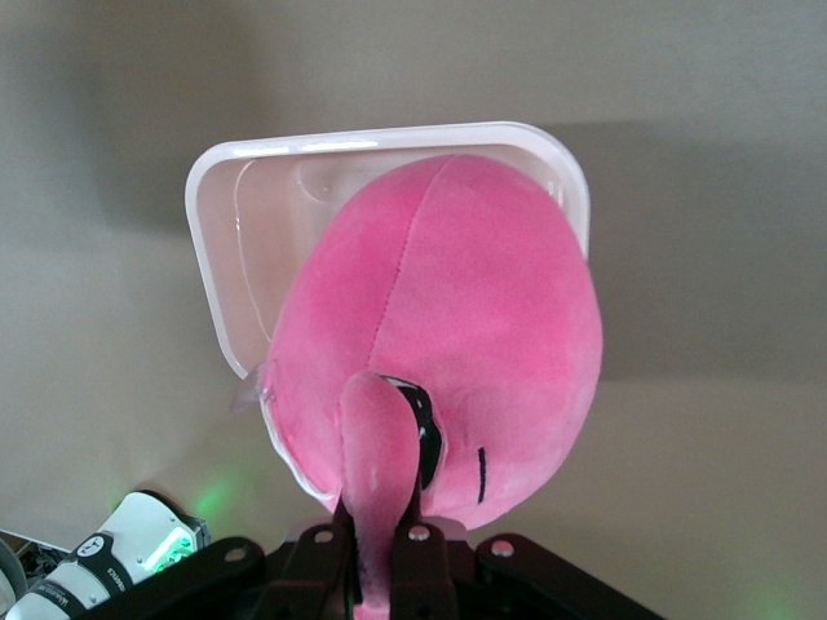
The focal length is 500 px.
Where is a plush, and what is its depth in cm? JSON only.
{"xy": [434, 355], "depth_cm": 16.3}
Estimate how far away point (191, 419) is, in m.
0.757
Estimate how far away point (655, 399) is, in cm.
50.5
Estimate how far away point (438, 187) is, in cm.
20.0
